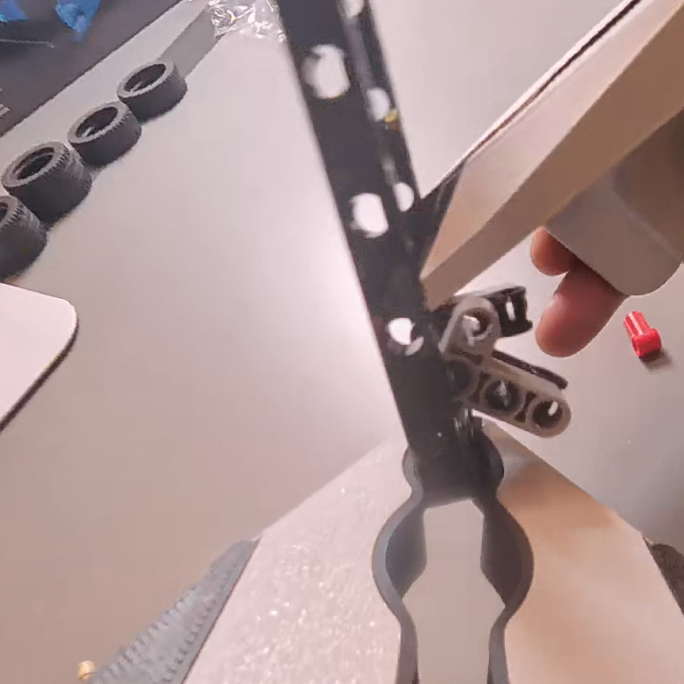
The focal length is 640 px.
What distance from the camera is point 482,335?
109 mm

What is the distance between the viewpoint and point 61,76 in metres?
0.576

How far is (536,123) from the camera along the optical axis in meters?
0.117

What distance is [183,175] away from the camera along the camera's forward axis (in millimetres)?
419

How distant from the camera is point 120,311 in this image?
0.352m

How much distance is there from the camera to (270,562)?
9.0 cm

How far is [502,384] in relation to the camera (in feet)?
0.353

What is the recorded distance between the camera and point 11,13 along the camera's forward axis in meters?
0.546
